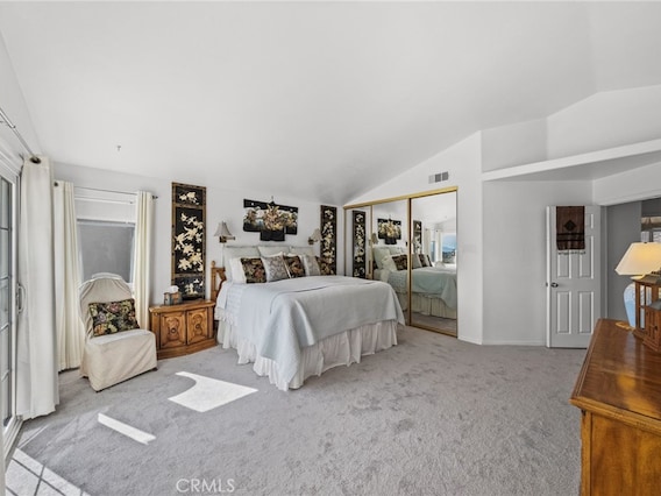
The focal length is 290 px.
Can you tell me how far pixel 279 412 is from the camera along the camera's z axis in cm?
228

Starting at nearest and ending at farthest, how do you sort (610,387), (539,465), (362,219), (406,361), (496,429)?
1. (610,387)
2. (539,465)
3. (496,429)
4. (406,361)
5. (362,219)

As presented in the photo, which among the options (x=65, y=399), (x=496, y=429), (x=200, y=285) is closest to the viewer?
(x=496, y=429)

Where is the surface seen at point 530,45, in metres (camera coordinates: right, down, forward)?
(1.66, -1.68, 2.32)

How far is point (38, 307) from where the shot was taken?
7.40ft

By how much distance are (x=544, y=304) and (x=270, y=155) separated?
4.06m

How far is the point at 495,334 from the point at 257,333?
305 cm

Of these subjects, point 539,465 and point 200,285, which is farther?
point 200,285

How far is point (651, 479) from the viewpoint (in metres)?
0.86

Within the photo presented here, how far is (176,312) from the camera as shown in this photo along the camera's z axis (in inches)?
140

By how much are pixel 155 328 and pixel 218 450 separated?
202 cm

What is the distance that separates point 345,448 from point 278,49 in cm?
286

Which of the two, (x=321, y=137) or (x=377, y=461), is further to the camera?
(x=321, y=137)

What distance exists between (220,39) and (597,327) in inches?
127

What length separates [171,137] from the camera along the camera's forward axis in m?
3.07

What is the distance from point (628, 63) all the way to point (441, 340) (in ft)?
11.4

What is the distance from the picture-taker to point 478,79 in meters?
2.72

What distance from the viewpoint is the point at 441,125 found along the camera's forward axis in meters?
3.54

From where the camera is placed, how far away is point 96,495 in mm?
1564

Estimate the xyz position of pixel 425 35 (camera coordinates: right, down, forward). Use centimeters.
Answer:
(74, -164, 220)

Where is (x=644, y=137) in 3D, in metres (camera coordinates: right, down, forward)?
(3.30, -1.16, 2.88)

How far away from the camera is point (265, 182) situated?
4.37 metres

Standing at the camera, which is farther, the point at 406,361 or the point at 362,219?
the point at 362,219
